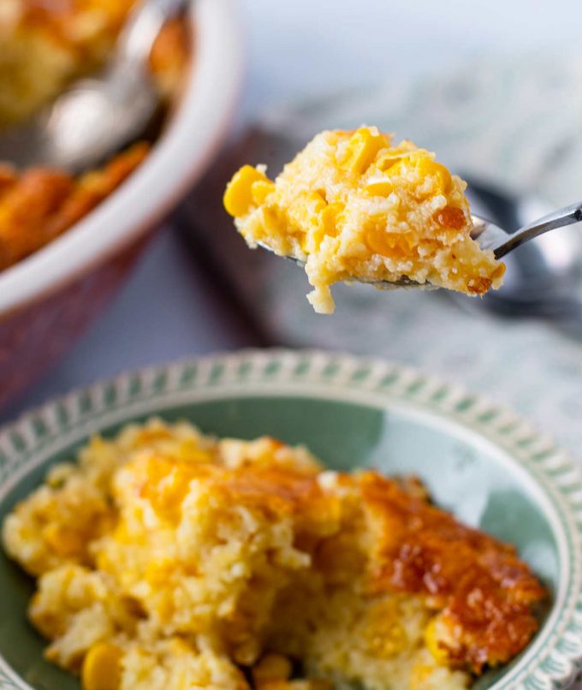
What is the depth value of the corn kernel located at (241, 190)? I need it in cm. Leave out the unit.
33.5

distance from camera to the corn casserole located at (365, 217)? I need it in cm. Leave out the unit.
31.5

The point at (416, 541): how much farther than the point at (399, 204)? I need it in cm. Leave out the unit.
4.9

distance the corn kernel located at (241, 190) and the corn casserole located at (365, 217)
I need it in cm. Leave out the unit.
3.2

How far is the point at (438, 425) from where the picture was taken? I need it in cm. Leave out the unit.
39.9

